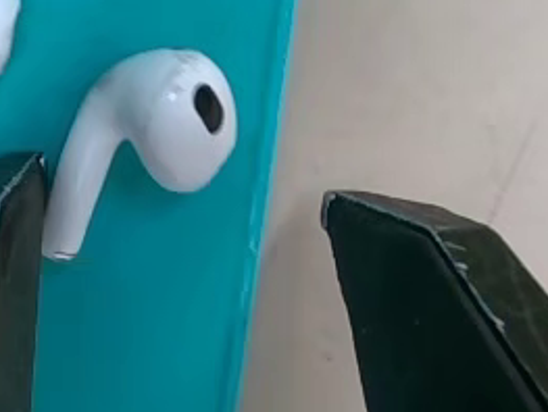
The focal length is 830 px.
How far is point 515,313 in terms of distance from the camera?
7.4 cm

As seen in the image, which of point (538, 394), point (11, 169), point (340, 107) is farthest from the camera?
point (340, 107)

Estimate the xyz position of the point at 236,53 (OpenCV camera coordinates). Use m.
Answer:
(-0.005, -0.020, 0.109)

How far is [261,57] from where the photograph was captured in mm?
110

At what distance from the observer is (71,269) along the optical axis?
4.21 inches

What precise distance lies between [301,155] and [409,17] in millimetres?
24

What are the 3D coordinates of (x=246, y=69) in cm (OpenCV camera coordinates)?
(-0.4, -1.8, 11.0)

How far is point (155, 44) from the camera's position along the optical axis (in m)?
0.104

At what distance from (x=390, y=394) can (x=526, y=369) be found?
0.080 ft

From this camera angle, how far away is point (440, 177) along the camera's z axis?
0.126m

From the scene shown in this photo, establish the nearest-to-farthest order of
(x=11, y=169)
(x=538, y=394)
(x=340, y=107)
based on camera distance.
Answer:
(x=538, y=394)
(x=11, y=169)
(x=340, y=107)

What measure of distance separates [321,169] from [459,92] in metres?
0.023

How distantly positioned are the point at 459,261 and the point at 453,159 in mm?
49

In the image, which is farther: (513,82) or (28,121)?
(513,82)

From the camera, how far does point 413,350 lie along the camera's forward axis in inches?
3.33

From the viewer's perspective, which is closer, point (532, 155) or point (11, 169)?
point (11, 169)

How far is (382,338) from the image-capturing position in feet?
0.312

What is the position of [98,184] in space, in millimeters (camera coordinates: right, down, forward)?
(-22, -3, 101)

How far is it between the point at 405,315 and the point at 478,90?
0.160 feet

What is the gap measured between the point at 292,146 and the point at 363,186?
0.043ft

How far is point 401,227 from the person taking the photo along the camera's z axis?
91mm

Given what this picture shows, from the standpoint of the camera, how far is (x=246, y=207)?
115mm
